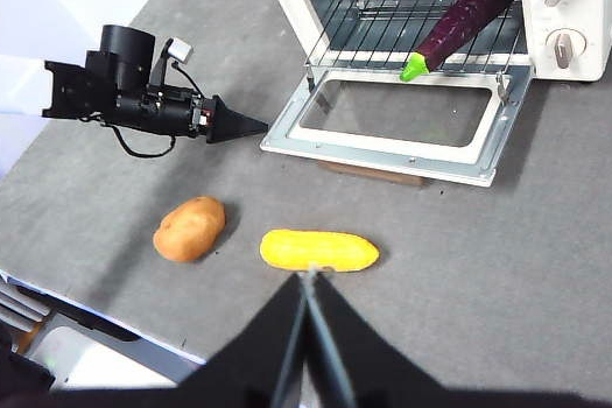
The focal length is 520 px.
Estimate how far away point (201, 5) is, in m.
1.025
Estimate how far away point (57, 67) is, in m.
0.559
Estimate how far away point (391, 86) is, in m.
0.680
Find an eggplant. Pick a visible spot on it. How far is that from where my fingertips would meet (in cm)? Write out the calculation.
Where the fingertips would meet: pixel (308, 285), depth ≈ 13.4 cm
Eggplant: pixel (463, 16), depth ≈ 54.6 cm
Ahead = object depth − fingertip depth = 54.6 − 13.4 = 41.2 cm
Right of the fingertips ≈ 16.0 cm
Down from the fingertips ≈ -19.9 cm
Total distance = √(ahead² + right² + down²) = √(41.2² + 16.0² + (-19.9)²) = 48.5 cm
